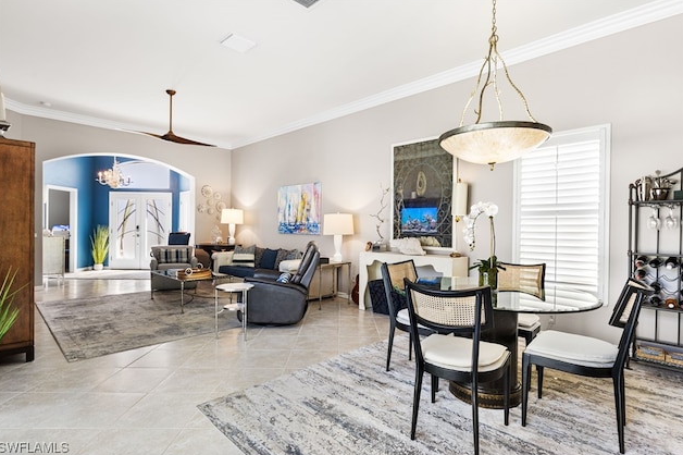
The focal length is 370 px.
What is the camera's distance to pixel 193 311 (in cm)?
511

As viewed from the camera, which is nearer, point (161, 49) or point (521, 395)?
point (521, 395)

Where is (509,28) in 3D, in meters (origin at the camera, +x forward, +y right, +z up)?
(3.63, 1.64, 1.94)

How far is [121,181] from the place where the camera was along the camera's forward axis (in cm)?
975

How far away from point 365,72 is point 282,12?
5.13 ft

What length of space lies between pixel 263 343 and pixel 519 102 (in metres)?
3.77

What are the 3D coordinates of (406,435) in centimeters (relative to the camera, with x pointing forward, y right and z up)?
(214, 37, -121)

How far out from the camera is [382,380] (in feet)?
9.55

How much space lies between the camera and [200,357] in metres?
3.39

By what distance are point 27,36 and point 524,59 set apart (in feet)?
17.4

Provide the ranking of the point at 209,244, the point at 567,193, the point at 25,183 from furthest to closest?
the point at 209,244 → the point at 567,193 → the point at 25,183

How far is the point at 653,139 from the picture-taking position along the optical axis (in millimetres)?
3297

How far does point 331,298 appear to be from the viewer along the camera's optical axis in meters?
6.08

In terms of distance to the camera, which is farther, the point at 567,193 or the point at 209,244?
the point at 209,244

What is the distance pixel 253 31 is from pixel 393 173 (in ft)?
8.55

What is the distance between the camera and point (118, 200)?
33.6ft

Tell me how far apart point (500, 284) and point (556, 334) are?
785 mm

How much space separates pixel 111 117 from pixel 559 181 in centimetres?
734

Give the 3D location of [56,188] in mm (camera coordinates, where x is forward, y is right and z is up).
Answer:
(9043, -6951, 939)

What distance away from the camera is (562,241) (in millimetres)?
3808

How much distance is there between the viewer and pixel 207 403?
2512mm

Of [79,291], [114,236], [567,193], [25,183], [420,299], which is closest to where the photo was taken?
[420,299]

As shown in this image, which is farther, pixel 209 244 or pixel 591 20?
pixel 209 244
